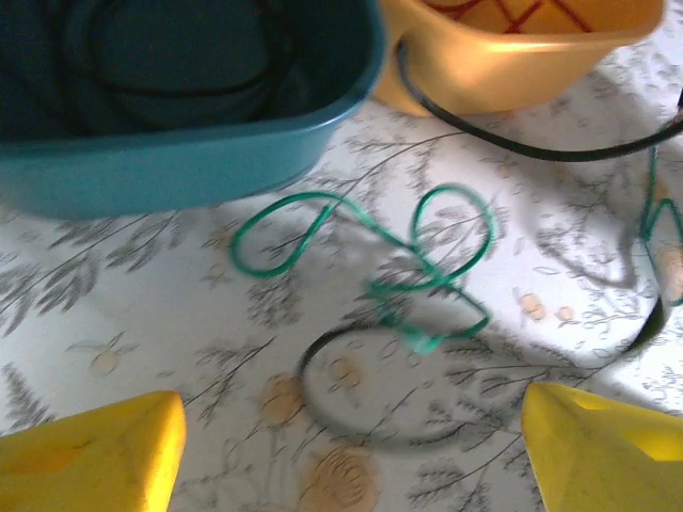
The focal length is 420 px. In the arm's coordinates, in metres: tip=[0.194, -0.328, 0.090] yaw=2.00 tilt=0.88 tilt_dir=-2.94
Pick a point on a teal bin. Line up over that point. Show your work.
Teal bin: at (58, 175)
Going straight down, the gripper lands at: (303, 419)
Error right in the picture ≈ -0.078 m
Error up in the picture ≈ 0.061 m
Picture right, in the arm's axes = (cos(yaw), sin(yaw)) = (cos(2.00), sin(2.00)) = (-0.416, 0.909)
Picture up, in the arm's axes = (-sin(yaw), cos(yaw)) = (-0.909, -0.416)
Move = error right × picture right + error up × picture up = -0.078 × (-0.416, 0.909) + 0.061 × (-0.909, -0.416) = (-0.023, -0.096) m
Goal = tip + move = (0.194, -0.328) + (-0.023, -0.096) = (0.171, -0.424) m
Length of the move = √((-0.023)² + (-0.096)²) = 0.099 m
Already lined up (within 0.02 m)? 0.099 ≥ 0.02, so no
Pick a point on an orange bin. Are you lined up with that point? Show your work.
Orange bin: at (482, 56)
Going straight down, the gripper lands at: (303, 419)
Error right in the picture ≈ 0.060 m
Error up in the picture ≈ 0.135 m
Picture right, in the arm's axes = (cos(yaw), sin(yaw)) = (cos(2.00), sin(2.00)) = (-0.416, 0.909)
Picture up, in the arm's axes = (-sin(yaw), cos(yaw)) = (-0.909, -0.416)
Move = error right × picture right + error up × picture up = 0.060 × (-0.416, 0.909) + 0.135 × (-0.909, -0.416) = (-0.148, -0.002) m
Goal = tip + move = (0.194, -0.328) + (-0.148, -0.002) = (0.046, -0.330) m
Length of the move = √((-0.148)² + (-0.002)²) = 0.148 m
Lined up (within 0.02 m)? 0.148 ≥ 0.02, so no
